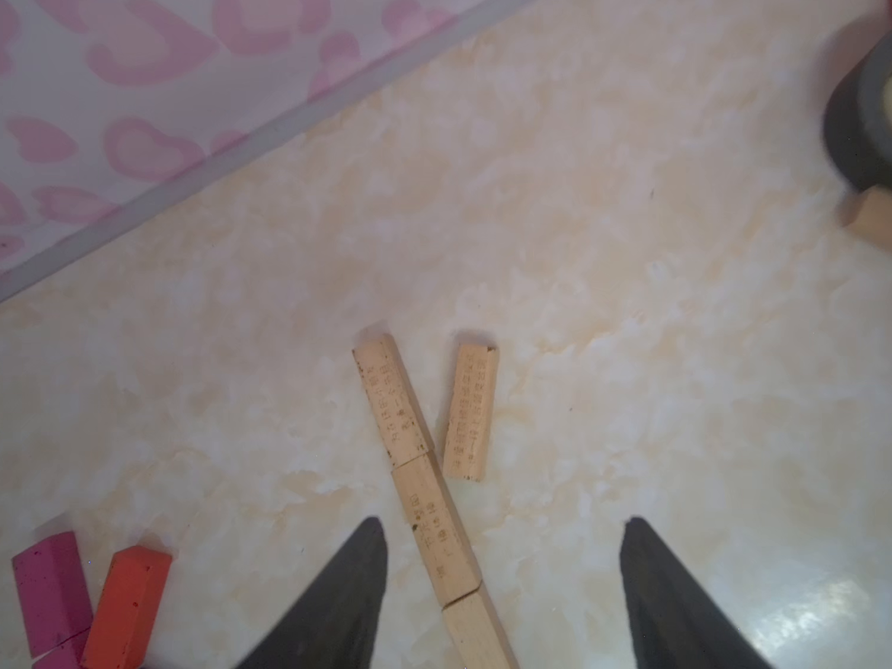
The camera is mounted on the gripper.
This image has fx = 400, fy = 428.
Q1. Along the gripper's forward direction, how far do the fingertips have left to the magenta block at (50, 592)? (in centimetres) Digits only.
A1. 8.5

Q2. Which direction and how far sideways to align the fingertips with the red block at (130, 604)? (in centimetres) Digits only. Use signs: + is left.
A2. +22.7

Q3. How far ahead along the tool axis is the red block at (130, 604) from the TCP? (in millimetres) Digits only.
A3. 78

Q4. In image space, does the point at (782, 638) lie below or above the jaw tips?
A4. below

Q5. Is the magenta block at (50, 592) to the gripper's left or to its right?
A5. left

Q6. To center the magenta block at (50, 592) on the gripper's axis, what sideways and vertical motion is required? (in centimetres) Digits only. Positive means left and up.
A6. (+28.3, -17.2)

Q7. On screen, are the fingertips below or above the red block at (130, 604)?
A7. above

